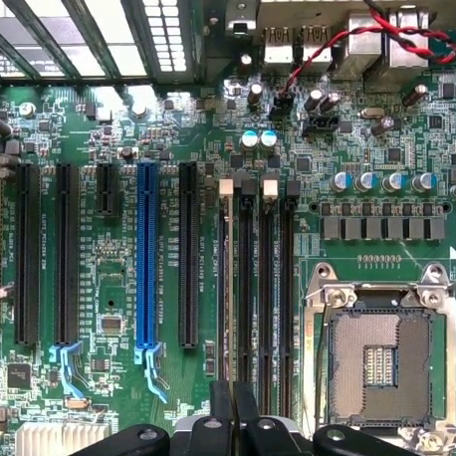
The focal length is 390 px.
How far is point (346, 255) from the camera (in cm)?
19.6
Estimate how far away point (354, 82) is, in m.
0.20
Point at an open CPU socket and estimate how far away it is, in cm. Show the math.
Position in the image: (376, 359)
Opposite edges: (305, 359), (455, 361)
Size in the image = sqrt((455 - 305)^2 + (361 - 359)^2) = 150 px
Actual size: about 7.5 cm
Depth = focal length * actual size / size in the image = 390 * 7.5 / 150 = 19.5 cm
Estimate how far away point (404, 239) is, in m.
0.20
